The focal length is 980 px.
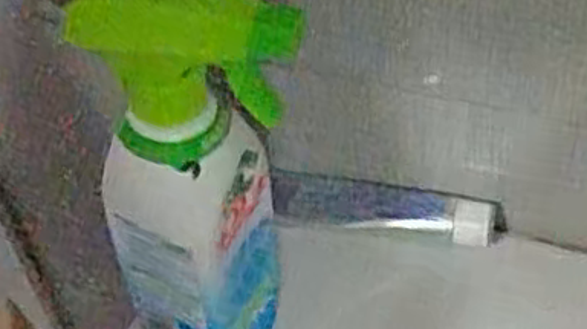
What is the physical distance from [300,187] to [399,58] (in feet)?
0.359

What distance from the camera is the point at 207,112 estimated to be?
40.0cm

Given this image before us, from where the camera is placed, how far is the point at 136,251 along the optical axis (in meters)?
0.457

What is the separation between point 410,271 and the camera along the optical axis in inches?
21.85

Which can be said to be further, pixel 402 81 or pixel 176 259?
pixel 402 81

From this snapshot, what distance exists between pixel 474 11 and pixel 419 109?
82mm

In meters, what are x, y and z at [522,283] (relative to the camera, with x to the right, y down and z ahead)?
(0.126, 0.066, 0.544)

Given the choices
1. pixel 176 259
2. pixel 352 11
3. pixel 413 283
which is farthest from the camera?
pixel 413 283

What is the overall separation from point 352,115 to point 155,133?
16.9 cm

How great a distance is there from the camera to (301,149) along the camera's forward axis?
580 mm

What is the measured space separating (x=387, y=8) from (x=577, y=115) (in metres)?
0.112

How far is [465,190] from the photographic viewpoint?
0.557 metres

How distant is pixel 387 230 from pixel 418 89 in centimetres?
8.8

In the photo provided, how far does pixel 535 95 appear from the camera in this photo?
0.492m

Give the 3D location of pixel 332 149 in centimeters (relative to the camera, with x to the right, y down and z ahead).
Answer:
(2.3, -0.9, 57.1)

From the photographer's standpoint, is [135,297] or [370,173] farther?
[370,173]

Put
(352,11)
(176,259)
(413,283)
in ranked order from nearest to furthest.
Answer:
(176,259)
(352,11)
(413,283)

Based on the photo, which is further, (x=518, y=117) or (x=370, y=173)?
(x=370, y=173)

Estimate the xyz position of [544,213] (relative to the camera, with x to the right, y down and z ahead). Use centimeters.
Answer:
(14.0, 2.7, 54.9)

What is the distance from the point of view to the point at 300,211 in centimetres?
56.9

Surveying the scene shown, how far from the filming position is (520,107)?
0.502 m

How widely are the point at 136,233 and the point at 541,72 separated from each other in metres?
0.209

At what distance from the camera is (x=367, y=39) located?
497mm
